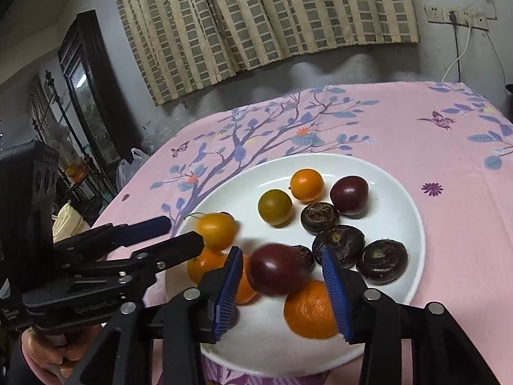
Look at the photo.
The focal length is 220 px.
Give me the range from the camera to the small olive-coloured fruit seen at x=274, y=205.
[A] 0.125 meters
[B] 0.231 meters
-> [B] 0.231 meters
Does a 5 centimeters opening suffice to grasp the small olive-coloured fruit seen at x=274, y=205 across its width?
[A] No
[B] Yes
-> [B] Yes
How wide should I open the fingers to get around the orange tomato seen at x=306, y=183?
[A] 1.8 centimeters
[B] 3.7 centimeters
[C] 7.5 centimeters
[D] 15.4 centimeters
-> [B] 3.7 centimeters
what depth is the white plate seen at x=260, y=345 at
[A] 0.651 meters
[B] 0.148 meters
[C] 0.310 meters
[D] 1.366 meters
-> [B] 0.148 meters
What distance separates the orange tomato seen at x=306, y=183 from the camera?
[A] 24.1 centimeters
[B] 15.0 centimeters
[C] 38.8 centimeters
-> [A] 24.1 centimeters
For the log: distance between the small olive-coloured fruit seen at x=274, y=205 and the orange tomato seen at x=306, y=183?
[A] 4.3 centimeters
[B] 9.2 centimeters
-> [A] 4.3 centimeters
